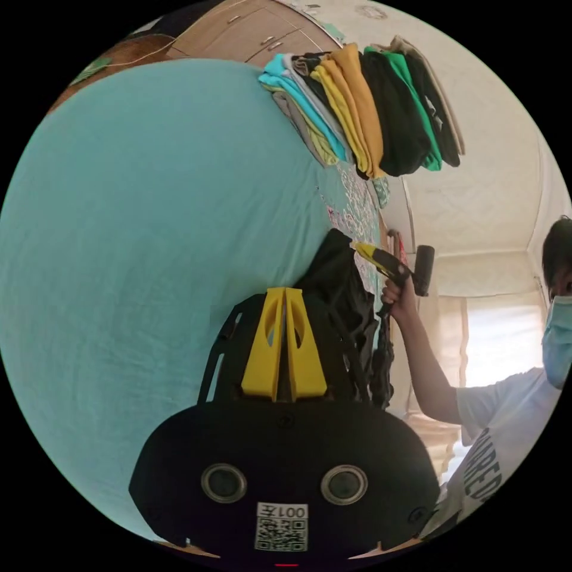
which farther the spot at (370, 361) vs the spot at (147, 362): The spot at (370, 361).
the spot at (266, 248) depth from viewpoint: 7 inches.
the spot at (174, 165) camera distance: 4 inches.
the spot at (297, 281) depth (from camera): 9 inches.
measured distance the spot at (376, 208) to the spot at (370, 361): 49 inches.
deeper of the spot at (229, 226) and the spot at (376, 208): The spot at (376, 208).
